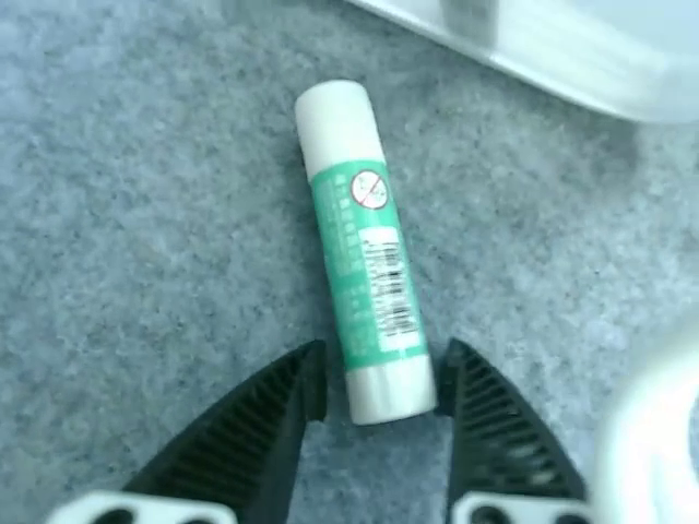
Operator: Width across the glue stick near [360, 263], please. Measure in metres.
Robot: About 0.020 metres across.
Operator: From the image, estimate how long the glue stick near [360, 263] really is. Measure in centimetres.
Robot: Around 8.5 centimetres long.
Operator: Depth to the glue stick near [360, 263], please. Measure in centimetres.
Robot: I'd estimate 11.6 centimetres.
